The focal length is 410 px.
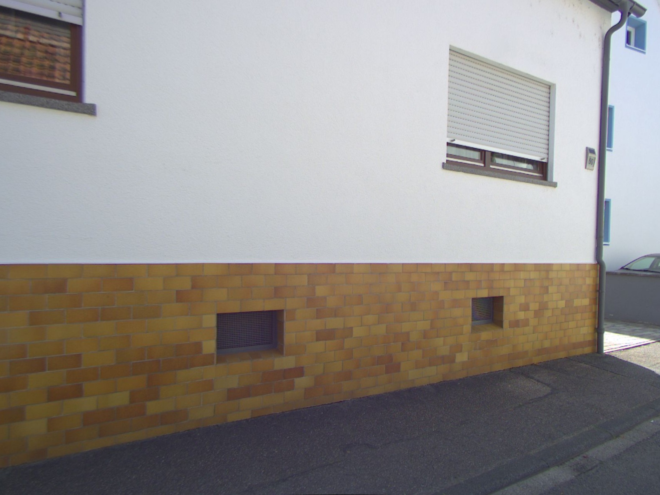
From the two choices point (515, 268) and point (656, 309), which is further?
point (656, 309)

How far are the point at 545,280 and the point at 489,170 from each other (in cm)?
179

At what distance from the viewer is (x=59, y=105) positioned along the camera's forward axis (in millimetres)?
2709

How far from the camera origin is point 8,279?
265 cm

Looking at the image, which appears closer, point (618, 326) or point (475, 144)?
point (475, 144)

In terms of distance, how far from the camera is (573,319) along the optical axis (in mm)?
5665

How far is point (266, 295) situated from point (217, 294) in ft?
1.37

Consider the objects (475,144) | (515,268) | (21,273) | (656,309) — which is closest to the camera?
(21,273)

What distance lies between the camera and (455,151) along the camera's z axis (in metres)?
5.06

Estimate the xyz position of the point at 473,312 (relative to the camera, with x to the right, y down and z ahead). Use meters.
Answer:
(1.76, 0.77, 4.91)

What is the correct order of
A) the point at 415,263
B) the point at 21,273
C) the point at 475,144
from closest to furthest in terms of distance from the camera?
the point at 21,273 → the point at 415,263 → the point at 475,144

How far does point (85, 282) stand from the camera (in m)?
2.83

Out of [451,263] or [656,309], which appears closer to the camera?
[451,263]

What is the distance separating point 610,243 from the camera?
12746 mm

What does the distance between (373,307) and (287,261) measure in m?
1.01

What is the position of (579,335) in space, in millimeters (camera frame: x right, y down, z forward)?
(3615, 1230, 5763)

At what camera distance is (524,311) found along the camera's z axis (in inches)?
203

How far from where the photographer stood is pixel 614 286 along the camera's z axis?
9.28 m

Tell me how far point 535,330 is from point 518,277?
781 mm

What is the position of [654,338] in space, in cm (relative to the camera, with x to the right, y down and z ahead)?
(571, 153, 696)

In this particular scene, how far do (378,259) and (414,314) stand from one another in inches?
27.6

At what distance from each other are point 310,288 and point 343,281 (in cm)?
36

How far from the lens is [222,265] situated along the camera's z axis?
3.26m
